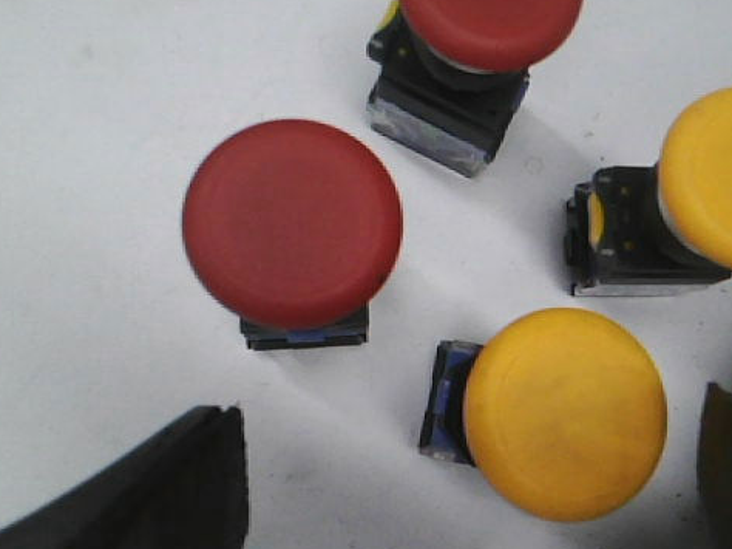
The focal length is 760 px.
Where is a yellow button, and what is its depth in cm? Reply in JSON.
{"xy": [565, 402], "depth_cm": 13.8}
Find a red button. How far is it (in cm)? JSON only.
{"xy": [291, 211], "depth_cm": 13.5}
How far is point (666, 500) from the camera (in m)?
0.215
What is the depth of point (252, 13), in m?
0.218
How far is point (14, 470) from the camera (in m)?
0.187
